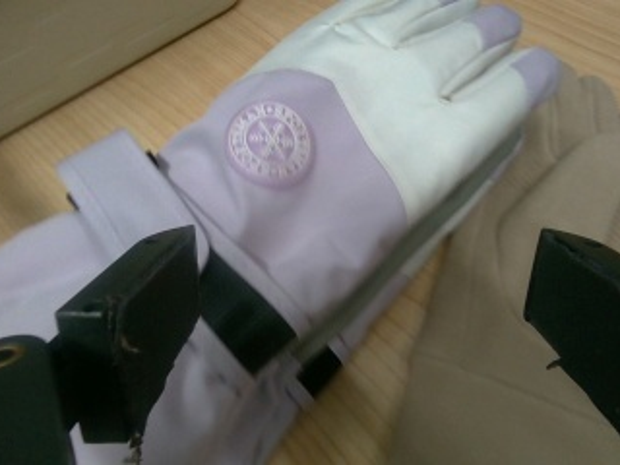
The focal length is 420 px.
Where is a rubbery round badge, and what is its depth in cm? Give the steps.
Location: (268, 134)
Endpoints: (229, 144), (310, 144)
Apparent size = 310 − 229 = 81 px
Real size ≈ 2.7 cm
Depth = focal length × real size ÷ apparent size = 420 × 2.7 ÷ 81 = 14.0 cm
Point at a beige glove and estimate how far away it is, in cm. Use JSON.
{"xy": [495, 411], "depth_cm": 15.5}
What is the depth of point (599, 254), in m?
0.078
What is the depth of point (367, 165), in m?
0.146
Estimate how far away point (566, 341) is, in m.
0.082
